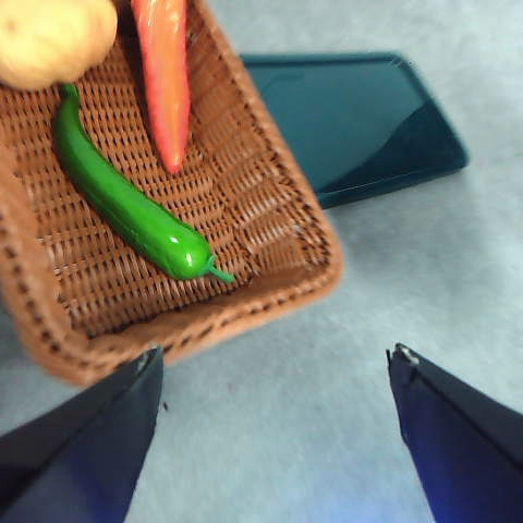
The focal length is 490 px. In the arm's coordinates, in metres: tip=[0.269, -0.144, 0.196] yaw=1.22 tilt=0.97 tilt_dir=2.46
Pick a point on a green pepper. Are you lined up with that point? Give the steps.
Green pepper: at (130, 208)
Where the gripper would land if it went straight down: (139, 465)
Offset right in the picture: about -0.034 m
Offset up in the picture: about 0.136 m
Picture right, in the arm's axes = (cos(yaw), sin(yaw)) = (cos(1.22), sin(1.22)) = (0.344, 0.939)
Picture up, in the arm's axes = (-sin(yaw), cos(yaw)) = (-0.939, 0.344)
Move = offset right * picture right + offset up * picture up = -0.034 * (0.344, 0.939) + 0.136 * (-0.939, 0.344) = (-0.139, 0.015) m
Goal = tip + move = (0.269, -0.144) + (-0.139, 0.015) = (0.130, -0.129) m
Length of the move = sqrt((-0.139)^2 + 0.015^2) = 0.140 m
Lined up (within 0.02 m)? 0.140 >= 0.02, so no
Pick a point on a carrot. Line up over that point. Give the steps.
Carrot: at (167, 76)
Where the gripper would land if it went straight down: (139, 465)
Offset right in the picture: about -0.026 m (measured in the arm's xy plane; from this camera angle, the point appears right of the landing spot)
Offset up in the picture: about 0.242 m
Picture right, in the arm's axes = (cos(yaw), sin(yaw)) = (cos(1.22), sin(1.22)) = (0.344, 0.939)
Picture up, in the arm's axes = (-sin(yaw), cos(yaw)) = (-0.939, 0.344)
Move = offset right * picture right + offset up * picture up = -0.026 * (0.344, 0.939) + 0.242 * (-0.939, 0.344) = (-0.236, 0.059) m
Goal = tip + move = (0.269, -0.144) + (-0.236, 0.059) = (0.033, -0.085) m
Length of the move = sqrt((-0.236)^2 + 0.059^2) = 0.243 m
Lined up to begin with (within 0.02 m)? 0.243 >= 0.02, so no
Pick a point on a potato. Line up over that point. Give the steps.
Potato: at (43, 37)
Where the gripper would land if it went straight down: (139, 465)
Offset right in the picture: about -0.102 m
Offset up in the picture: about 0.223 m
Picture right, in the arm's axes = (cos(yaw), sin(yaw)) = (cos(1.22), sin(1.22)) = (0.344, 0.939)
Picture up, in the arm's axes = (-sin(yaw), cos(yaw)) = (-0.939, 0.344)
Move = offset right * picture right + offset up * picture up = -0.102 * (0.344, 0.939) + 0.223 * (-0.939, 0.344) = (-0.244, -0.019) m
Goal = tip + move = (0.269, -0.144) + (-0.244, -0.019) = (0.025, -0.163) m
Length of the move = sqrt((-0.244)^2 + (-0.019)^2) = 0.245 m
Lined up to begin with (within 0.02 m)? 0.245 >= 0.02, so no
